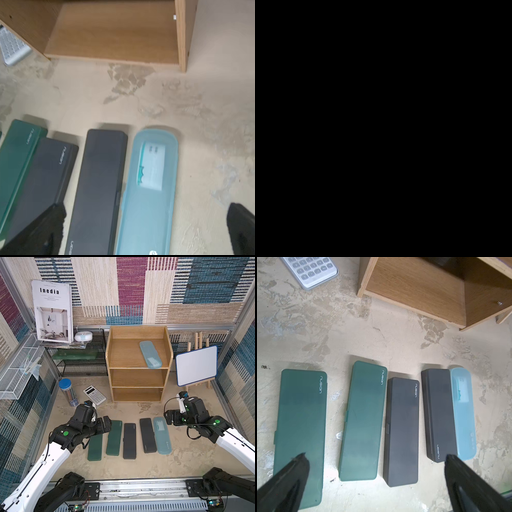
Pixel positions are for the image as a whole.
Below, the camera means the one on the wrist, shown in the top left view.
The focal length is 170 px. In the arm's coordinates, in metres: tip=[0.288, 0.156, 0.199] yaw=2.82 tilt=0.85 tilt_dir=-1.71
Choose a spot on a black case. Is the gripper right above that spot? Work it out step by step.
Black case: at (97, 190)
Where the gripper would land: (171, 198)
Offset right in the image ≈ -0.116 m
Offset up in the image ≈ 0.010 m
Image right, in the arm's axes = (cos(yaw), sin(yaw)) = (cos(2.82), sin(2.82)) = (-0.949, 0.316)
Image up, in the arm's axes = (-sin(yaw), cos(yaw)) = (-0.316, -0.949)
Move = offset right · image right + offset up · image up = -0.116 · (-0.949, 0.316) + 0.010 · (-0.316, -0.949) = (0.107, -0.046) m
Target = tip + move = (0.288, 0.156) + (0.107, -0.046) = (0.395, 0.110) m
Length of the move = √(0.107² + (-0.046)²) = 0.116 m
Lined up (within 0.02 m)? 0.116 ≥ 0.02, so no
